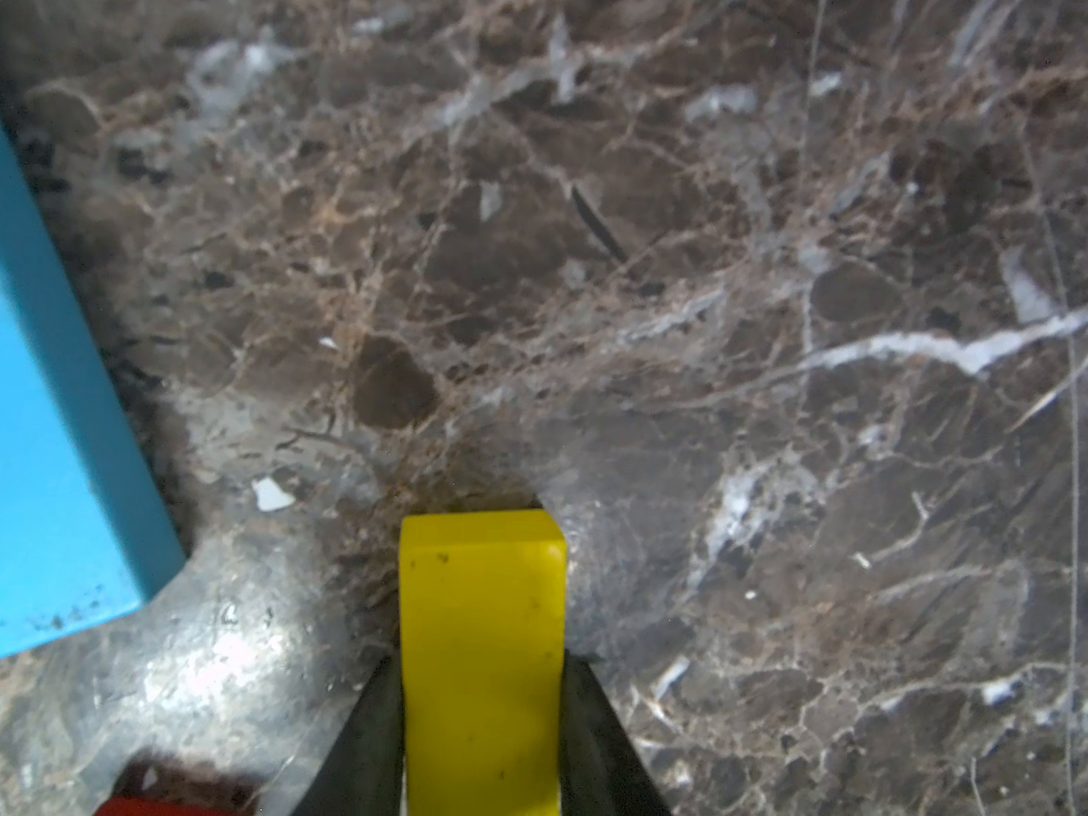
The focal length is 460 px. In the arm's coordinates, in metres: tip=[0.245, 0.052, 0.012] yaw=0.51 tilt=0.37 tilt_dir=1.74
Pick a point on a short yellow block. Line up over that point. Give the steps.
Short yellow block: pixel (482, 597)
Spot straight below the gripper: (480, 679)
Offset right in the picture: about -0.001 m
Offset up in the picture: about 0.022 m
Picture right, in the arm's axes = (cos(yaw), sin(yaw)) = (cos(0.51), sin(0.51)) = (0.873, 0.488)
Picture up, in the arm's axes = (-sin(yaw), cos(yaw)) = (-0.488, 0.873)
Move = offset right * picture right + offset up * picture up = -0.001 * (0.873, 0.488) + 0.022 * (-0.488, 0.873) = (-0.012, 0.019) m
Target = tip + move = (0.245, 0.052) + (-0.012, 0.019) = (0.233, 0.071) m
Length of the move = sqrt((-0.012)^2 + 0.019^2) = 0.022 m
Lined up already (within 0.02 m)? 0.022 >= 0.02, so no
